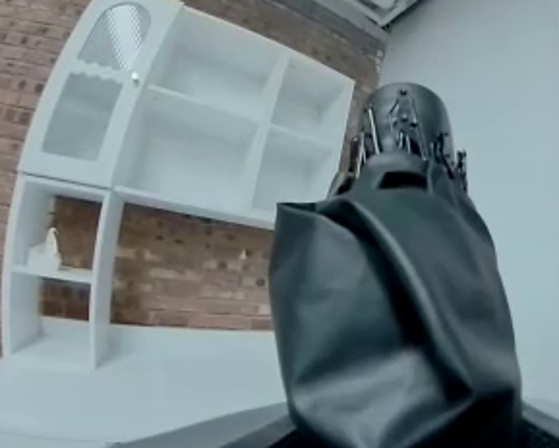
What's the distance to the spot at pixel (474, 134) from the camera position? Approximately 0.92 metres.
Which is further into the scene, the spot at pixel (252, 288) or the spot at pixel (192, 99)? Looks like the spot at pixel (252, 288).
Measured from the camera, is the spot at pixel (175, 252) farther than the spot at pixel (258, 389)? yes
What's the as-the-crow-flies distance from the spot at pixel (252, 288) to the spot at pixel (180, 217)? Roughly 0.43 metres in a straight line.
